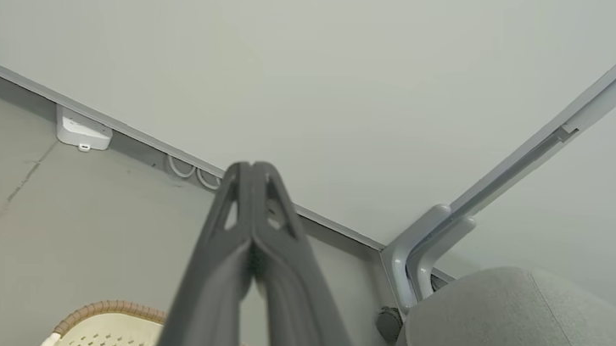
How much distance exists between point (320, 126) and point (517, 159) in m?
0.39

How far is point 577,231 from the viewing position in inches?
38.77

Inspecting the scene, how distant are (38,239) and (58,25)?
329mm

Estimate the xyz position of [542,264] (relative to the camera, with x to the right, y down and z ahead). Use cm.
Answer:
(54.8, 21.3, 104.6)

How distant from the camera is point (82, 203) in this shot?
25.28 inches

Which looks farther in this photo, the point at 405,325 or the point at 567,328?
the point at 405,325

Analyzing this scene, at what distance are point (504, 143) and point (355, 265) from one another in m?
0.41

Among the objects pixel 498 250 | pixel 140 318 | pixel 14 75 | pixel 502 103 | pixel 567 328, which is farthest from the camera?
pixel 498 250

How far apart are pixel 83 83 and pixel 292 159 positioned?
1.297 ft

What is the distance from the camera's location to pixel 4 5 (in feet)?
1.85

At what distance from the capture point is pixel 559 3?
2.126 ft

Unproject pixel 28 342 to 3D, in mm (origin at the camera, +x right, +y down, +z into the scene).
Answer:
(-334, 204, 469)

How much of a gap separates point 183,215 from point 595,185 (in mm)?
828

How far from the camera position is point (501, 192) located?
35.17 inches

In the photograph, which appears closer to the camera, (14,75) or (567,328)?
(567,328)

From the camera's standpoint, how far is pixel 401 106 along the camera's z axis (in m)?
0.74

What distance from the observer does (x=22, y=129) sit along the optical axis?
66.3 cm

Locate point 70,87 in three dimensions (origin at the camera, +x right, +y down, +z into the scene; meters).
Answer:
(-0.405, -0.145, 0.658)

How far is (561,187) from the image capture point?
899 mm

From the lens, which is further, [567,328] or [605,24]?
[605,24]

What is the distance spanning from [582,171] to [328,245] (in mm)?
534

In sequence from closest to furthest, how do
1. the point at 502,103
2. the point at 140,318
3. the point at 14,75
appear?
the point at 140,318 → the point at 14,75 → the point at 502,103

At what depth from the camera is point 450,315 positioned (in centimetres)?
68.5
